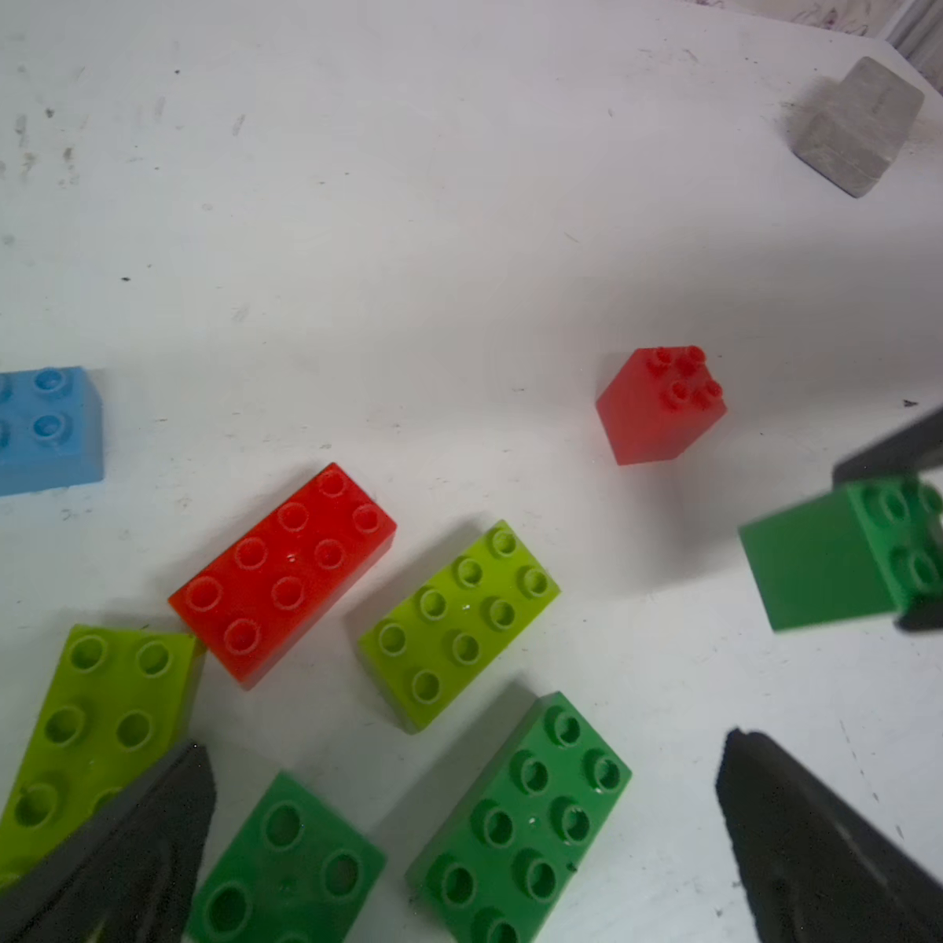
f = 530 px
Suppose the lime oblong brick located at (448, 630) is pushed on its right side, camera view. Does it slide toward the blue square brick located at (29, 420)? yes
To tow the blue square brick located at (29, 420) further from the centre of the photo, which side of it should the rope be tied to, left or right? left
